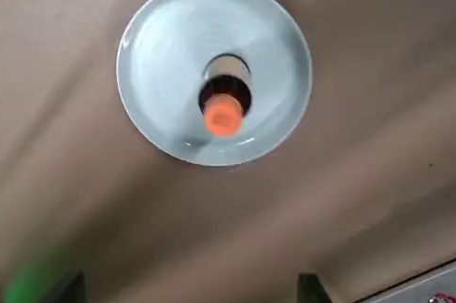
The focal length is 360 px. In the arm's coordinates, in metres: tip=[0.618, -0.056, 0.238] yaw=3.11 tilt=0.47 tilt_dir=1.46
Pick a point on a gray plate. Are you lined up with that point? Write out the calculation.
Gray plate: at (153, 54)
Spot straight below the gripper: (211, 123)
Offset right in the picture ≈ -0.060 m
Offset up in the picture ≈ 0.024 m
Picture right, in the arm's axes = (cos(yaw), sin(yaw)) = (cos(3.11), sin(3.11)) = (-1.000, 0.032)
Picture up, in the arm's axes = (-sin(yaw), cos(yaw)) = (-0.032, -1.000)
Move = offset right × picture right + offset up × picture up = -0.060 × (-1.000, 0.032) + 0.024 × (-0.032, -1.000) = (0.059, -0.026) m
Goal = tip + move = (0.618, -0.056) + (0.059, -0.026) = (0.677, -0.082) m
Distance to move = √(0.059² + (-0.026)²) = 0.064 m
Lined up (within 0.02 m)? 0.064 ≥ 0.02, so no
